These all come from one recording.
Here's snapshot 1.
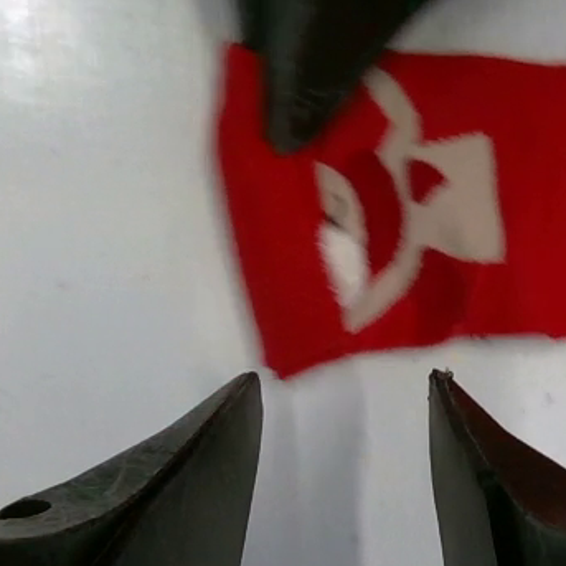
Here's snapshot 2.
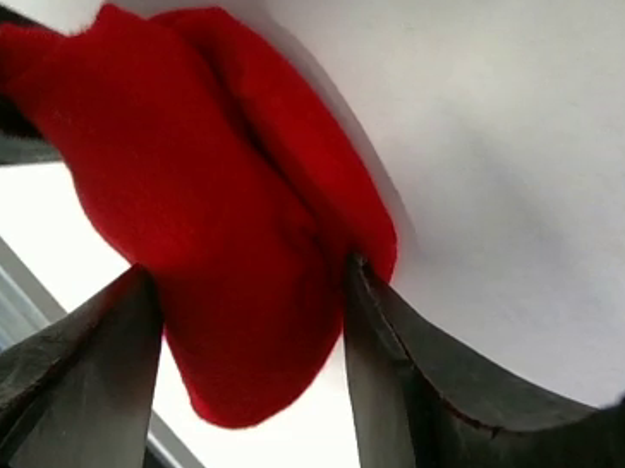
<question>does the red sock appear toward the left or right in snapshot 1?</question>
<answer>Right.</answer>
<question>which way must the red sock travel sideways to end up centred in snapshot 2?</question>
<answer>Right.</answer>
